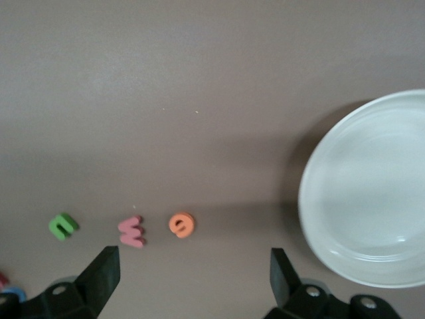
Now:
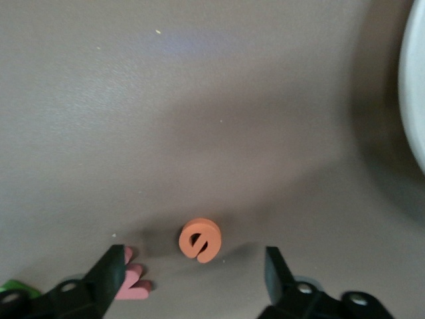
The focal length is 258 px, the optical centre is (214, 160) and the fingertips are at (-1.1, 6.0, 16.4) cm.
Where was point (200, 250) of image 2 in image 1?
[180, 230]
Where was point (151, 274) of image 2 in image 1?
[146, 235]
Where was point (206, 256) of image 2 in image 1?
[183, 234]
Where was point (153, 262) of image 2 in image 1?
[149, 228]
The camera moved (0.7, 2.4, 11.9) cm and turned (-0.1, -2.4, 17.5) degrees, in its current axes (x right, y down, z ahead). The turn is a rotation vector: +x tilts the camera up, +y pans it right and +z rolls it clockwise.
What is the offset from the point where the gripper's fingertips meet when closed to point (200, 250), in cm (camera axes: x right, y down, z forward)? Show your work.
In image 1: (180, 230)
Lens distortion: small, but there's too little parallax to triangulate reliably
Estimated depth ≈ 16.3 cm
Right of the camera = (x - centre x) × depth / focal length = (200 - 214) × 16.3 / 258 = -0.9 cm
Down from the camera = (y - centre y) × depth / focal length = (250 - 160) × 16.3 / 258 = 5.7 cm
Offset = (right, down, depth) - fingertips = (-0.9, 5.7, 16.3) - (-1.1, 6.0, 16.4) = (0.2, -0.3, -0.1) cm
Is that point where the fingertips would close? yes
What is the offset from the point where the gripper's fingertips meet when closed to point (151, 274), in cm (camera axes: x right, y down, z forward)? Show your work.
In image 1: (146, 235)
Lens distortion: small
Corrected for the turn = (146, 235) rotated by (0.1, 2.4, -17.5) degrees = (183, 249)
Parallax in x = 183 - 151 = 32 px
Pixels from centre = 183 - 214 = -31 px
Depth = (focal length × move right - pixels from centre × move ahead) / parallax = (258 × 0.7 - (-31) × 11.9) / 32 = (180.6 - (-368.9)) / 32 = 549.5 / 32 = 17.2 cm
Right of the camera = (x - centre x) × depth / focal length = (151 - 214) × 17.2 / 258 = -4.2 cm
Down from the camera = (y - centre y) × depth / focal length = (274 - 160) × 17.2 / 258 = 7.6 cm
Offset = (right, down, depth) - fingertips = (-4.2, 7.6, 17.2) - (-1.1, 6.0, 16.4) = (-3.1, 1.6, 0.8) cm
Is that point where the fingertips would close? maybe
